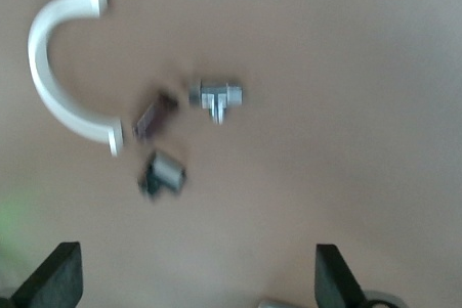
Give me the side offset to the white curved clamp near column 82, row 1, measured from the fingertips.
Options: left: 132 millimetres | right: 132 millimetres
left: 132 millimetres
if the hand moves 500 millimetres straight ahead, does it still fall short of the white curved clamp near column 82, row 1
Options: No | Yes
No
